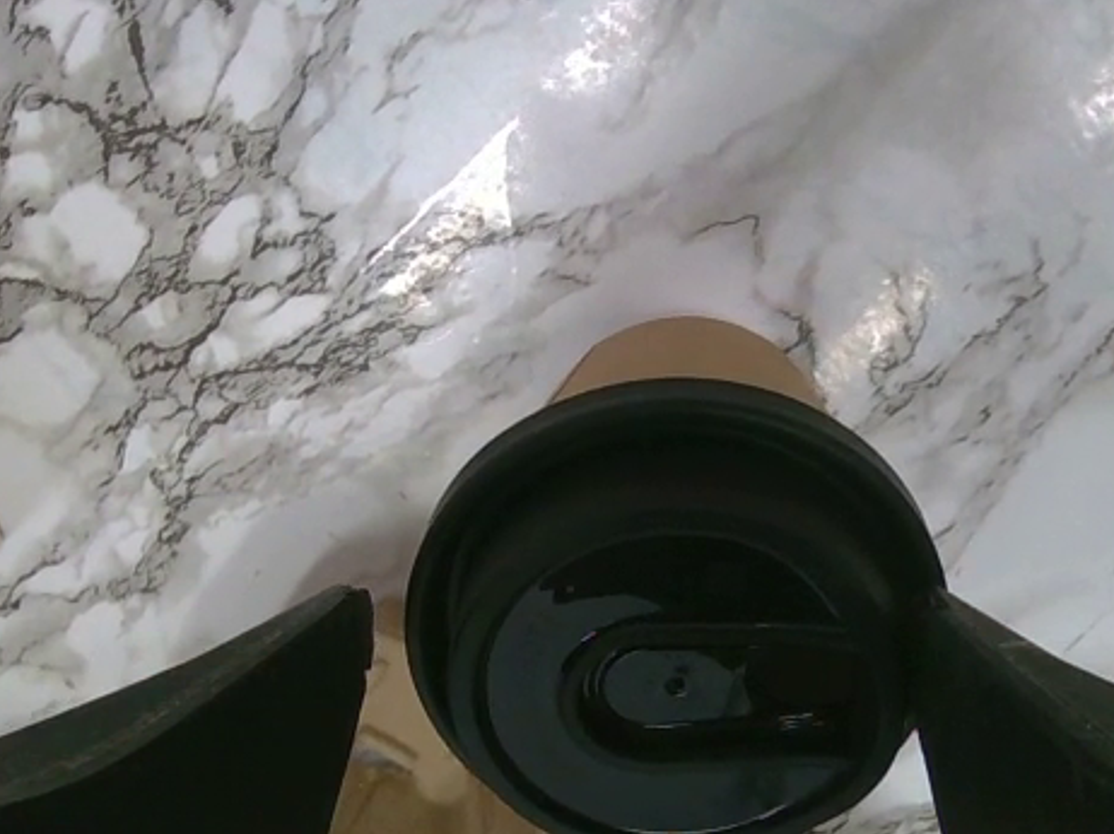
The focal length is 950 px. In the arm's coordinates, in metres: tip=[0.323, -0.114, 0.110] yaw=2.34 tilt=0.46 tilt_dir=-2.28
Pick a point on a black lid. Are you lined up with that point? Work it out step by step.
Black lid: at (664, 574)
Spot straight below the gripper: (634, 607)
Gap right in the image ≈ 0.005 m
Gap up in the image ≈ 0.011 m
Image right, in the arm's axes = (cos(yaw), sin(yaw)) = (cos(2.34), sin(2.34)) = (-0.696, 0.718)
Image up, in the arm's axes = (-sin(yaw), cos(yaw)) = (-0.718, -0.696)
Move = gap right × image right + gap up × image up = 0.005 × (-0.696, 0.718) + 0.011 × (-0.718, -0.696) = (-0.011, -0.004) m
New position = tip + move = (0.323, -0.114) + (-0.011, -0.004) = (0.312, -0.118) m
Length of the move = √((-0.011)² + (-0.004)²) = 0.012 m
Lined up (within 0.02 m)? 0.012 < 0.02, so yes
